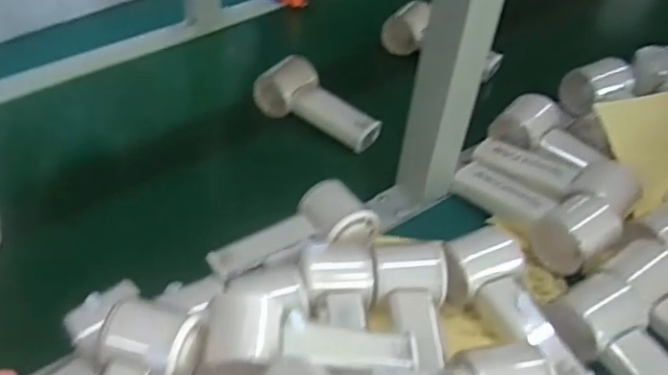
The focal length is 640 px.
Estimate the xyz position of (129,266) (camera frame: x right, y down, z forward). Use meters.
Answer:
(-0.258, 0.099, 0.770)

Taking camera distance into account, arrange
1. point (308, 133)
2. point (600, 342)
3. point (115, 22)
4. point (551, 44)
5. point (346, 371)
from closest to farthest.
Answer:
1. point (346, 371)
2. point (600, 342)
3. point (308, 133)
4. point (115, 22)
5. point (551, 44)

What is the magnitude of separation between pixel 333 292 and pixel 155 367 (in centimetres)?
17.0

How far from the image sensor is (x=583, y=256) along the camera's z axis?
58.6 cm

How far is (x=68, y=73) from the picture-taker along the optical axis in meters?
0.85

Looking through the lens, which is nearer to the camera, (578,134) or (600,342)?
(600,342)

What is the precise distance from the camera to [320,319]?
1.678ft

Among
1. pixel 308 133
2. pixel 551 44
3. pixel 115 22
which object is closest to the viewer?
pixel 308 133

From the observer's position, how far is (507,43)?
5.511 ft

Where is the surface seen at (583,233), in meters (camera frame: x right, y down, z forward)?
(0.214, 0.041, 0.590)

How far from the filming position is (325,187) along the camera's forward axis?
600mm

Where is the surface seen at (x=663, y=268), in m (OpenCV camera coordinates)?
(0.270, 0.069, 0.568)

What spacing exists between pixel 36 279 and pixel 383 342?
1.570 feet

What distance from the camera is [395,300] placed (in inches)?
20.90

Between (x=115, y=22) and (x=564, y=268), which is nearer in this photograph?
(x=564, y=268)

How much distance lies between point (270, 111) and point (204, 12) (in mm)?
241

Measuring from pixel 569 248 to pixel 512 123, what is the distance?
16.9 centimetres

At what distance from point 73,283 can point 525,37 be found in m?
1.28

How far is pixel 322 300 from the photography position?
20.37 inches

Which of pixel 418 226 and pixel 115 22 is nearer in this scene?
pixel 418 226

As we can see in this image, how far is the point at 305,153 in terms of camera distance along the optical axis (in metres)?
0.78

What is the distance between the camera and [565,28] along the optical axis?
163.0cm

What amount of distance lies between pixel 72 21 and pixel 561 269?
0.76 metres
